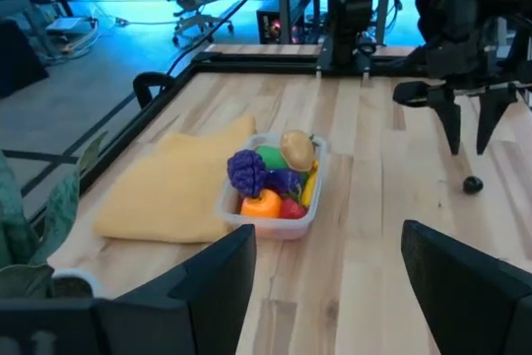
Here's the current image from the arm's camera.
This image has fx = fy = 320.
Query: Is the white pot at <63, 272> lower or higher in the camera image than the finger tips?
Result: lower
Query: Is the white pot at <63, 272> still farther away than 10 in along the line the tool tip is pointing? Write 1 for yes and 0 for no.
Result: 0
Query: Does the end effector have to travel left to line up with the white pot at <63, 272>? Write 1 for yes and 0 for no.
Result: 1
